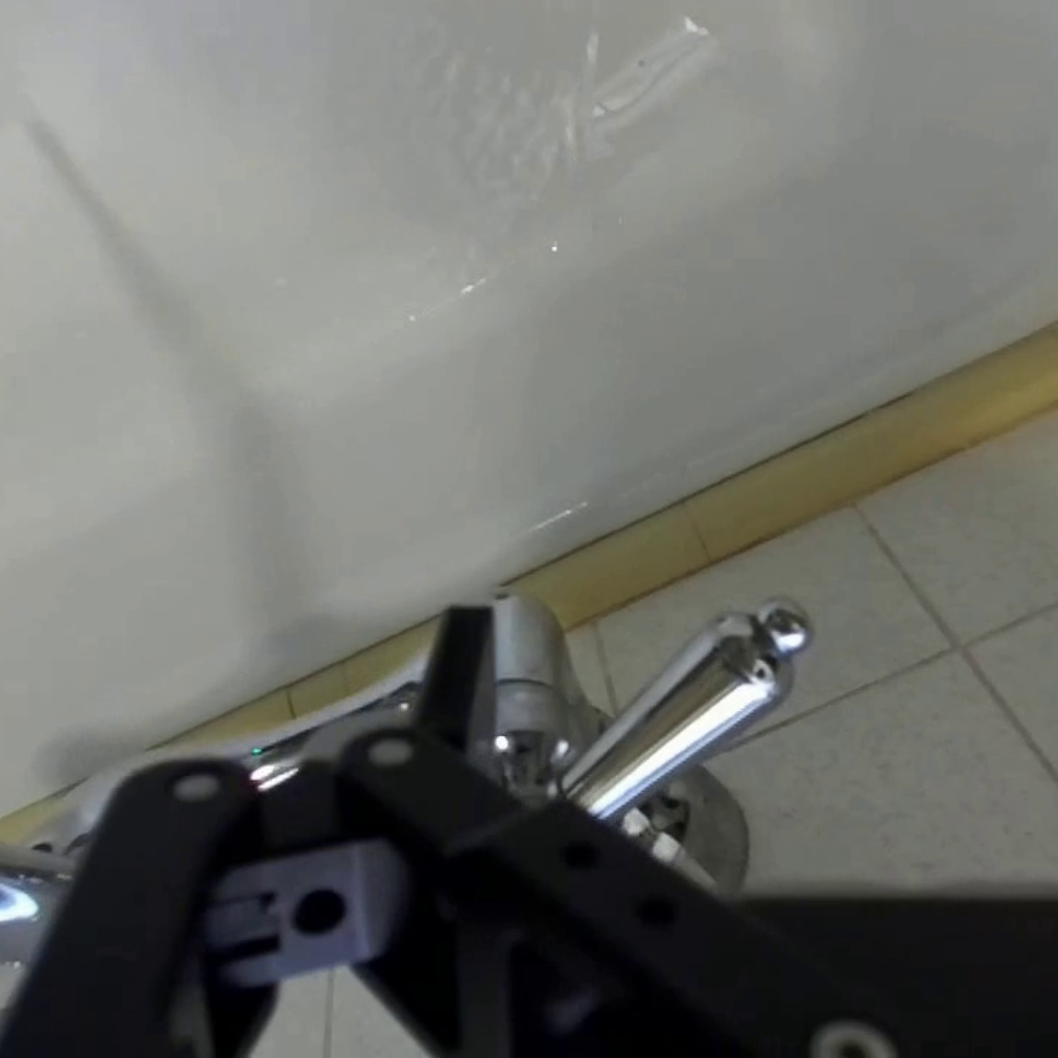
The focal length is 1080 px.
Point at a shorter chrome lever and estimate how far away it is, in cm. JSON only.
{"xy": [681, 722], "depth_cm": 20.4}
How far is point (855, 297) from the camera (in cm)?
45.2
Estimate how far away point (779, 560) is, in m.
0.408
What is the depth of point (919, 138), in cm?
46.1
